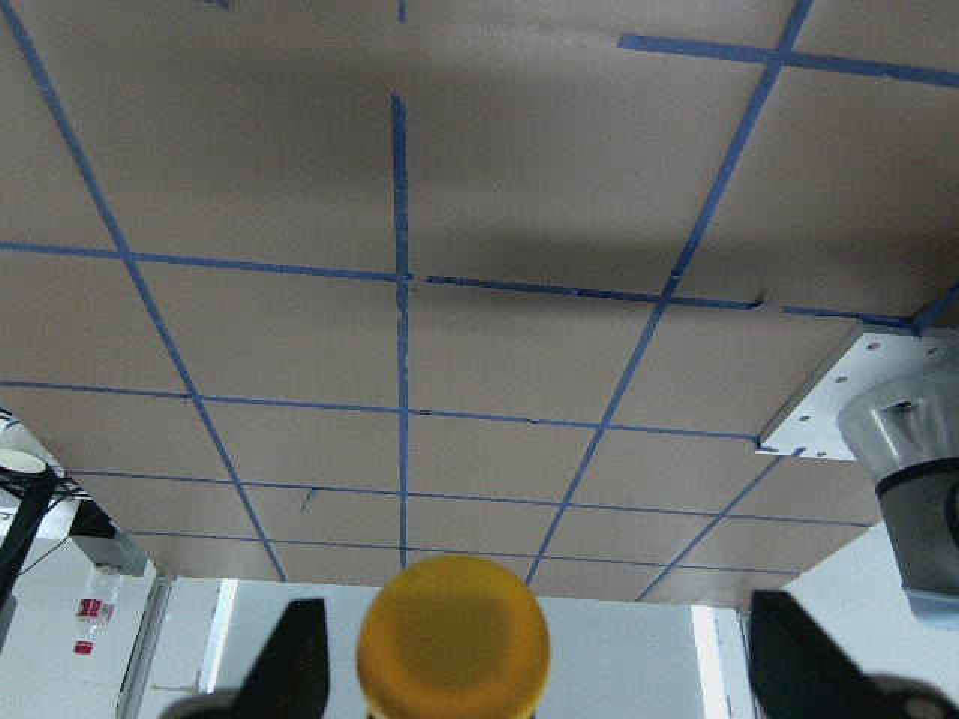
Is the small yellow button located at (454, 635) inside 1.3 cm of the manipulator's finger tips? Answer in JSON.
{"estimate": false}

